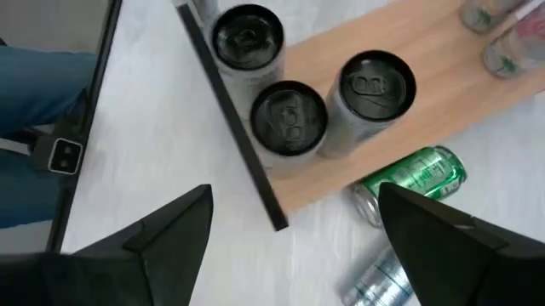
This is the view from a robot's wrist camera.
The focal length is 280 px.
Tell me if the spot at 99,123 is farther away than the silver can seen at 379,279. Answer in JSON. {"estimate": true}
Need depth of the spot at 370,125 from the camera. (in m) Answer in JSON. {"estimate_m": 0.189}
Depth of the spot at 372,41 from the viewer, in m? Answer in JSON. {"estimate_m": 0.354}
